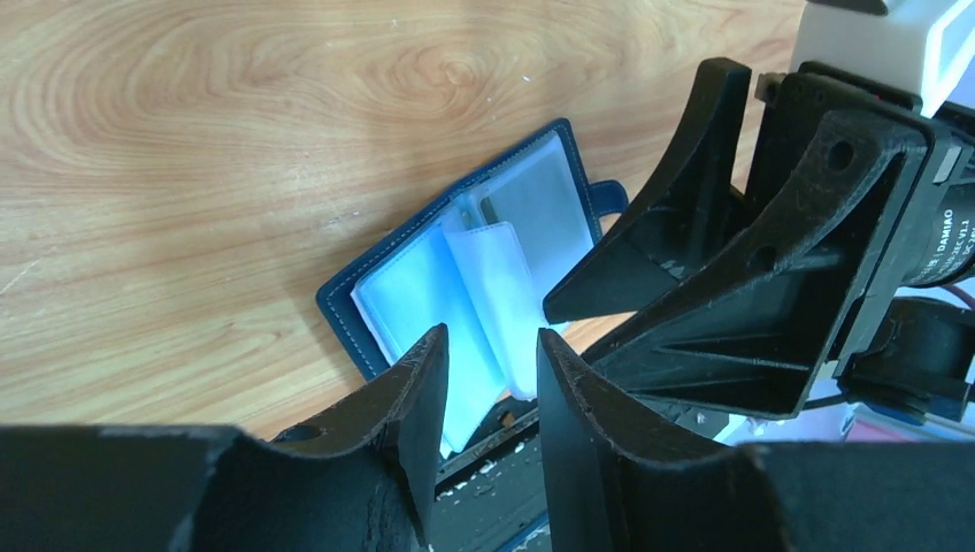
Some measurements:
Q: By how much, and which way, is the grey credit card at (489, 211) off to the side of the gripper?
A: left by 0.2 cm
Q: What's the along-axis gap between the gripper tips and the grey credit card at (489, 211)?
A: 8.6 cm
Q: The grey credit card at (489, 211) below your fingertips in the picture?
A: no
